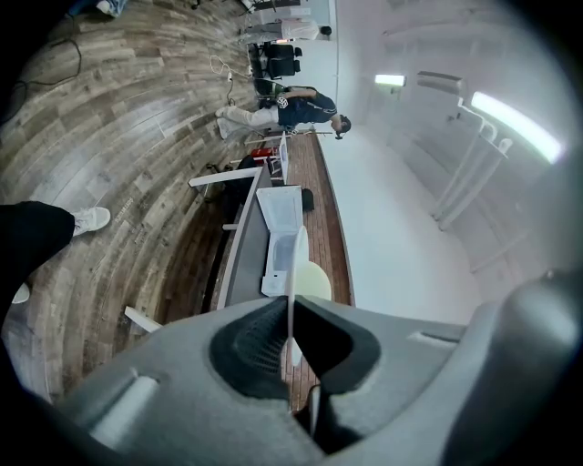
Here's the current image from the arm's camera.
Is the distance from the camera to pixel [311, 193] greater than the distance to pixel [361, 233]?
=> yes
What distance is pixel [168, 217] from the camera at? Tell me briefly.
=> Relative to the camera, pixel [168, 217] sits at a depth of 853 mm.
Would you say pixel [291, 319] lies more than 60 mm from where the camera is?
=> yes
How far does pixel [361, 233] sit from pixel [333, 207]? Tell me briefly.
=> As the crow flies, pixel [333, 207] to pixel [361, 233] is 553 mm.
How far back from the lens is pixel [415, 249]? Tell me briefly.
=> Pixel [415, 249] lies at roughly 1145 mm from the camera.
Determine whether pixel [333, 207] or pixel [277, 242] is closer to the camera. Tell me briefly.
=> Between pixel [333, 207] and pixel [277, 242], the one more in the foreground is pixel [277, 242].
